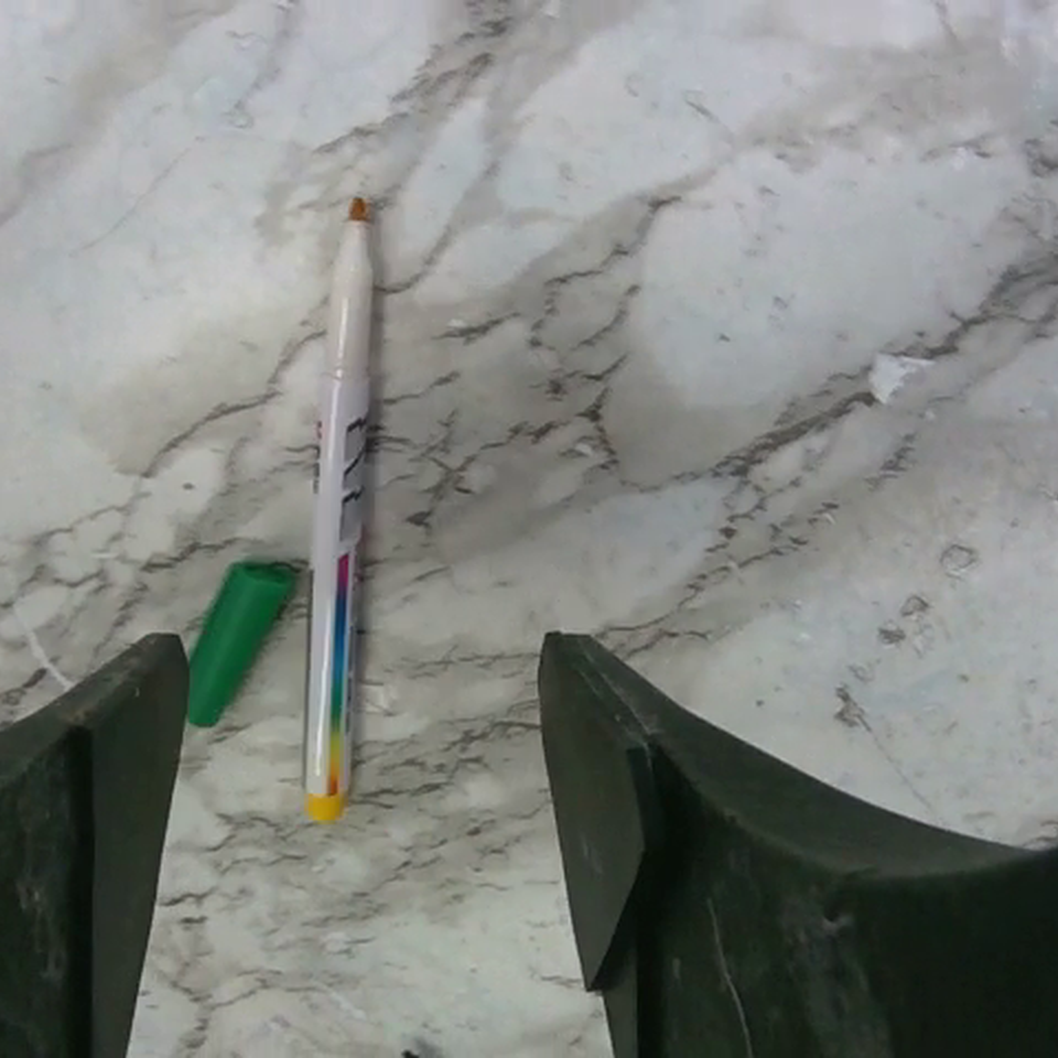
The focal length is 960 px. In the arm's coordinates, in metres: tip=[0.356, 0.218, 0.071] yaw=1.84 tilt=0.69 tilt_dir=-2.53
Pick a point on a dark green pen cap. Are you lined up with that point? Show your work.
Dark green pen cap: pixel (236, 635)
Spot straight below the gripper: (442, 562)
Offset right in the picture ~ -0.043 m
Offset up in the picture ~ -0.017 m
Picture right, in the arm's axes = (cos(yaw), sin(yaw)) = (cos(1.84), sin(1.84)) = (-0.266, 0.964)
Picture up, in the arm's axes = (-sin(yaw), cos(yaw)) = (-0.964, -0.266)
Move = offset right * picture right + offset up * picture up = -0.043 * (-0.266, 0.964) + (-0.017) * (-0.964, -0.266) = (0.028, -0.037) m
Target = tip + move = (0.356, 0.218) + (0.028, -0.037) = (0.384, 0.181) m
Distance to move = sqrt(0.028**2 + (-0.037)**2) = 0.046 m
Lined up (within 0.02 m)? 0.046 >= 0.02, so no
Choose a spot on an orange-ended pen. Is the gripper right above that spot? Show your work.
Orange-ended pen: pixel (338, 530)
Spot straight below the gripper: (442, 562)
Offset right in the picture ~ -0.021 m
Offset up in the picture ~ 0.007 m
Picture right, in the arm's axes = (cos(yaw), sin(yaw)) = (cos(1.84), sin(1.84)) = (-0.266, 0.964)
Picture up, in the arm's axes = (-sin(yaw), cos(yaw)) = (-0.964, -0.266)
Move = offset right * picture right + offset up * picture up = -0.021 * (-0.266, 0.964) + 0.007 * (-0.964, -0.266) = (-0.001, -0.022) m
Target = tip + move = (0.356, 0.218) + (-0.001, -0.022) = (0.355, 0.196) m
Distance to move = sqrt((-0.001)**2 + (-0.022)**2) = 0.022 m
Lined up (within 0.02 m)? 0.022 >= 0.02, so no
